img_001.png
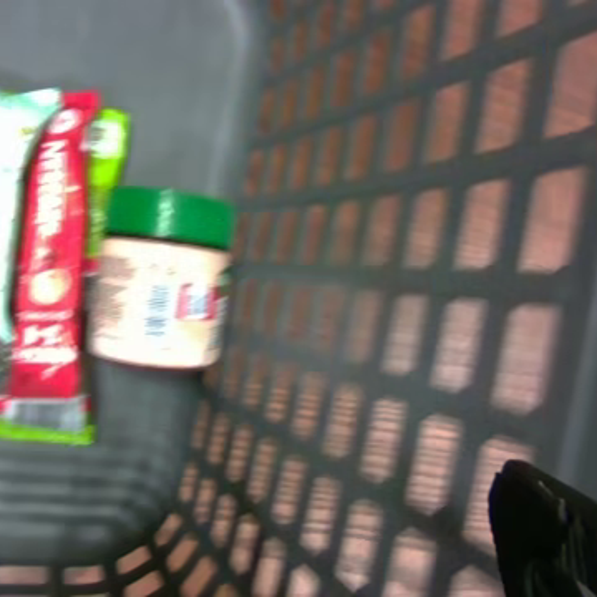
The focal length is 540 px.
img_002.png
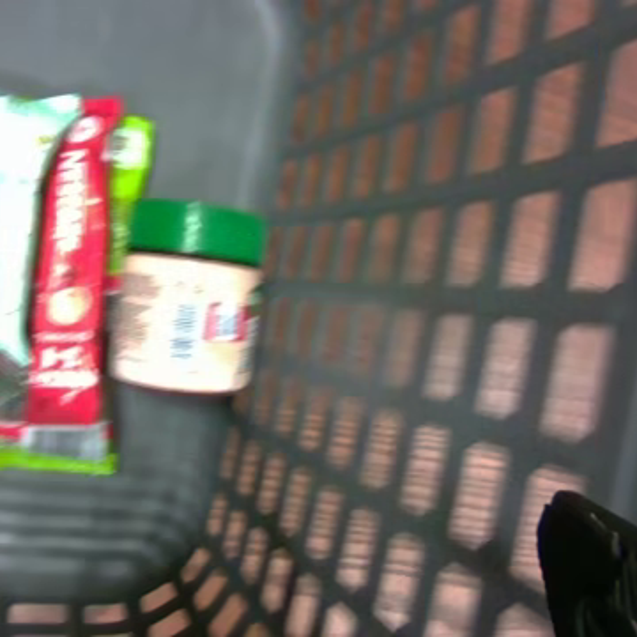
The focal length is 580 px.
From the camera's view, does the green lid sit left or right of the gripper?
left

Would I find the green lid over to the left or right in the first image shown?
left

